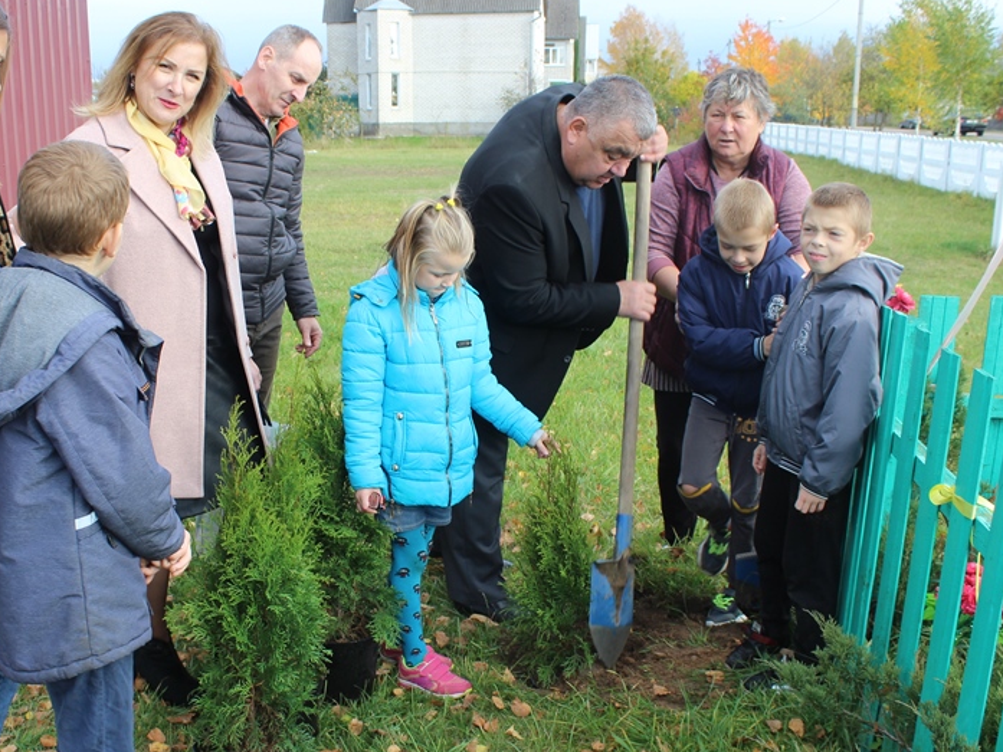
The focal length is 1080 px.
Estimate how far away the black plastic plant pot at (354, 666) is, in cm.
358.0
